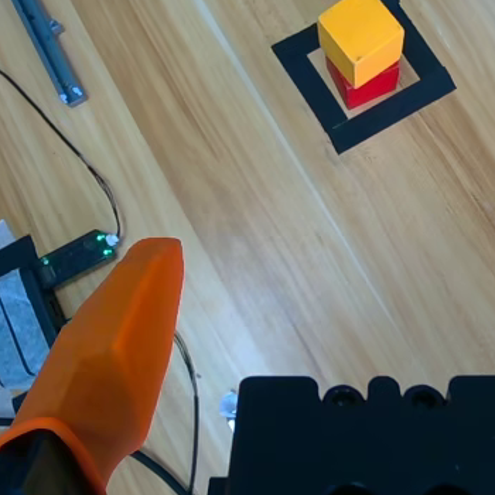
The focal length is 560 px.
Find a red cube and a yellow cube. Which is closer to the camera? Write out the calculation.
Red cube: at (385, 82), depth ≈ 39.4 cm
Yellow cube: at (359, 33), depth ≈ 33.9 cm
Compare the depths: 33.9 < 39.4
Answer: yellow cube
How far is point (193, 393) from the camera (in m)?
0.386
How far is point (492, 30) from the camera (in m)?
0.421
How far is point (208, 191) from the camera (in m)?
0.411
